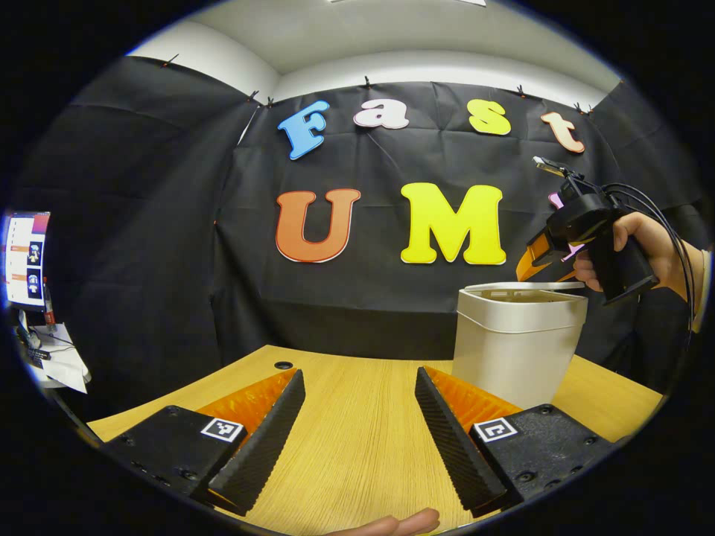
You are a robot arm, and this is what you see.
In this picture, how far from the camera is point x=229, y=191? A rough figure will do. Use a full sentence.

Along the camera's viewing axis, point x=229, y=191 is 94 cm out.

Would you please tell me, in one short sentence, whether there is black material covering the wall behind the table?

Yes, black material covers the wall behind the table.

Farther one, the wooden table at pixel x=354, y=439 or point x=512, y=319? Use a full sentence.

Comparing the wooden table at pixel x=354, y=439 with point x=512, y=319, the object at greater depth is the wooden table at pixel x=354, y=439.

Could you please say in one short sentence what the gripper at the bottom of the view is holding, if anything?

The gripper isn't holding anything; its jaws are open and empty.

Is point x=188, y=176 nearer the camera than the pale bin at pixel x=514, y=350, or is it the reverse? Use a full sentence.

Between point x=188, y=176 and the pale bin at pixel x=514, y=350, the one more in the foreground is the pale bin at pixel x=514, y=350.

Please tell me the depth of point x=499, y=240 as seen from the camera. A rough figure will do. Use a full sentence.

Seen from the camera, point x=499, y=240 lies at a depth of 70 cm.

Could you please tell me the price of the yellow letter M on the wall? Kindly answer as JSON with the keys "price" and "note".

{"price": null, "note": "The price can't be told from the photo."}

